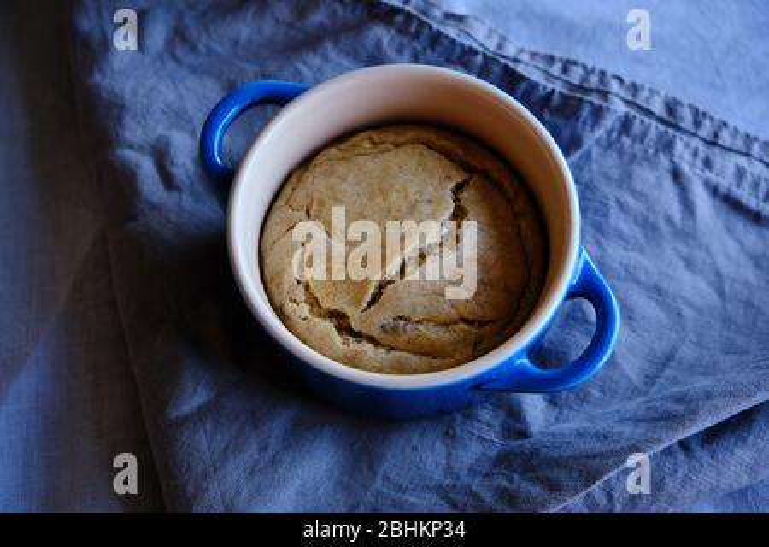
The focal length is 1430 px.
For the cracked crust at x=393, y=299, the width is 8.5 cm.
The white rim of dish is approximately 9.8 cm in width.
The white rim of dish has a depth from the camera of 40.2 cm.
